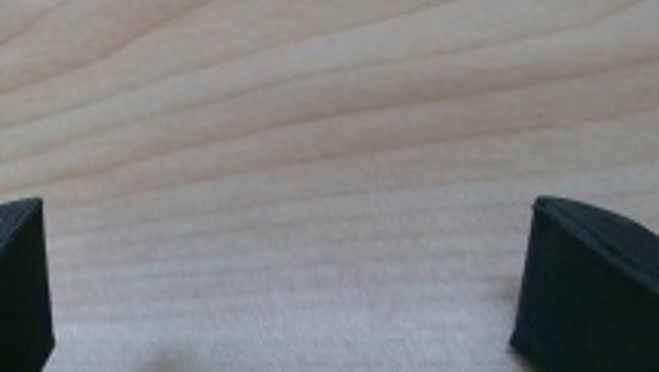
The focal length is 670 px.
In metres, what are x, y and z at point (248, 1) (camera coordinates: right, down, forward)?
(-0.019, -0.043, 0.155)

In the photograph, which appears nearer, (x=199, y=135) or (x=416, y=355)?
(x=416, y=355)

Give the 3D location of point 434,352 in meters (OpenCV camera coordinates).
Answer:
(0.016, 0.027, 0.110)

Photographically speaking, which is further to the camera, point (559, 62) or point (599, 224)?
point (559, 62)

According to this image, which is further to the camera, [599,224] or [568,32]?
[568,32]

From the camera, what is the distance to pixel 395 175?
0.419 ft

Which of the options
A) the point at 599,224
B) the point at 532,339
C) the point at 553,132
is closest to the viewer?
the point at 599,224

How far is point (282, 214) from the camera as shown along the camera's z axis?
125 mm

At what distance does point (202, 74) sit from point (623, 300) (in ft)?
0.325

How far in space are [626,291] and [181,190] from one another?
0.083m

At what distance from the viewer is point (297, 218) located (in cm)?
12.5

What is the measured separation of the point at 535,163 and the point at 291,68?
52 mm

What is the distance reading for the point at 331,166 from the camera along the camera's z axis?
0.130 m

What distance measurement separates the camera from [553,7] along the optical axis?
0.144 metres

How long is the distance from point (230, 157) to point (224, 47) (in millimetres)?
30

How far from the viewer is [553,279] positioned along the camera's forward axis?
3.36 inches

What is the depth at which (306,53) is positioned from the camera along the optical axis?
0.476 feet

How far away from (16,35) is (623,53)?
137 mm

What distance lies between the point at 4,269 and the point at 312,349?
0.176 feet

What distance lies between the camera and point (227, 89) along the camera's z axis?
0.142m

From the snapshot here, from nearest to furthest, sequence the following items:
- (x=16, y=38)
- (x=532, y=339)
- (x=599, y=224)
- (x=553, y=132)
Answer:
(x=599, y=224) → (x=532, y=339) → (x=553, y=132) → (x=16, y=38)

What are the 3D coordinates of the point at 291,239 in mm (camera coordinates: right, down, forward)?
(-7, 10, 122)

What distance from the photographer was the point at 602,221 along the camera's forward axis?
0.084 meters
